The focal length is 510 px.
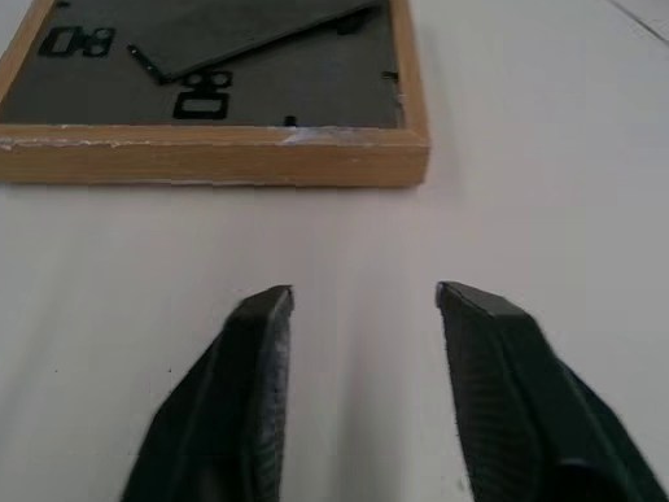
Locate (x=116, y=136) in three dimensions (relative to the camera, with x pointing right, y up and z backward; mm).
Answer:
(-71, 37, -166)

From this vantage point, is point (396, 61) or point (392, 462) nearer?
point (392, 462)

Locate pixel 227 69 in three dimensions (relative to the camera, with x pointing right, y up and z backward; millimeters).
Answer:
(-39, 66, -187)

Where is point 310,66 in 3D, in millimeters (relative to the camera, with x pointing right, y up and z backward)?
(-9, 68, -190)

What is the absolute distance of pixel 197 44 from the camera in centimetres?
19.1

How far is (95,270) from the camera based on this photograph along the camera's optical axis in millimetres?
162

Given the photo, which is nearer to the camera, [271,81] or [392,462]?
[392,462]

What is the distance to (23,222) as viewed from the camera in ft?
0.565

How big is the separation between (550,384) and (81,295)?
0.466 feet

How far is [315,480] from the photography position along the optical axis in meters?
0.127

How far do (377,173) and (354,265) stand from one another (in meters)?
0.034

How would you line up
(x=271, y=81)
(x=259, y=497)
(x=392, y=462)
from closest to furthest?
1. (x=259, y=497)
2. (x=392, y=462)
3. (x=271, y=81)

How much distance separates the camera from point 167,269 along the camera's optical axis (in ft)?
0.536

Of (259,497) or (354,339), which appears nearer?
(259,497)

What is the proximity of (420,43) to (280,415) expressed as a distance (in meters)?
0.204

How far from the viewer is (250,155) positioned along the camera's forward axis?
0.170 meters

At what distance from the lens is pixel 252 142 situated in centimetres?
16.7

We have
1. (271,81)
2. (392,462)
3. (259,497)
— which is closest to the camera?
(259,497)

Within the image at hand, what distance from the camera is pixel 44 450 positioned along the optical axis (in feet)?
0.426

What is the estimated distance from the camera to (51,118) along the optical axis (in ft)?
0.562

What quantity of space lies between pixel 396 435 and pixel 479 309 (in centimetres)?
6.9

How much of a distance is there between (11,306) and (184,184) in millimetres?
67

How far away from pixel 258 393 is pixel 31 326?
0.387 ft
